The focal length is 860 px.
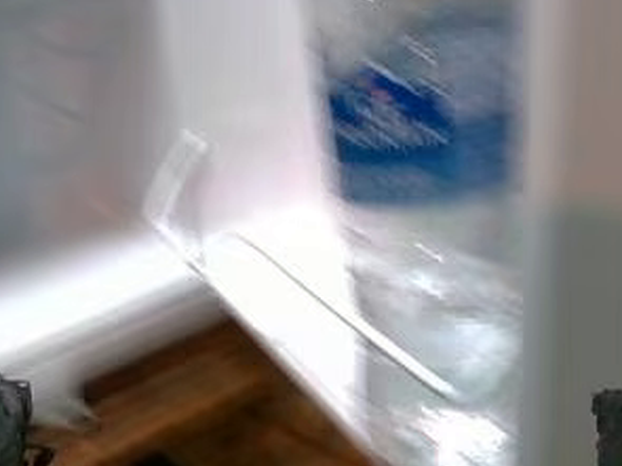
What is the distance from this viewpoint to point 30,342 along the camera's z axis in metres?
0.48

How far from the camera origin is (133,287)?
549 millimetres

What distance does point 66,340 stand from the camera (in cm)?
49.1

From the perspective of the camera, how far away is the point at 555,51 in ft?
0.56

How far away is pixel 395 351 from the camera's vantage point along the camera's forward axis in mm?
248

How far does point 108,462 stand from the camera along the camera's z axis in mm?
495

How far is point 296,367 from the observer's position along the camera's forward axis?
0.35 m

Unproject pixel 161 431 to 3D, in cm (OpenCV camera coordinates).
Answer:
(-9.3, 12.2, 51.6)

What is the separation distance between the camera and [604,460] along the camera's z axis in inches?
4.01

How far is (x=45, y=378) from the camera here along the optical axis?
472 mm

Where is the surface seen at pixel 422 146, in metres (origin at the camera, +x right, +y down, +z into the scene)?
(0.027, -0.021, 0.216)
